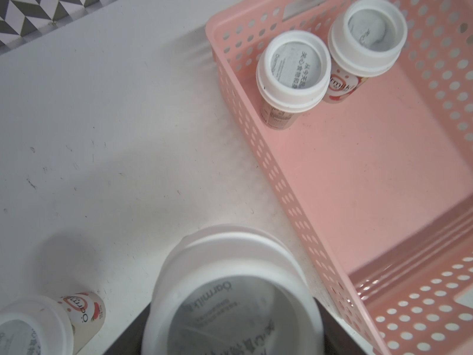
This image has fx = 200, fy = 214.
If the photo were flipped horizontally, which side would the pink basket at (377, 169) be on, right or left?

left

Which edge of the photo, left or right, is the pink basket at (377, 169) farther from?

left

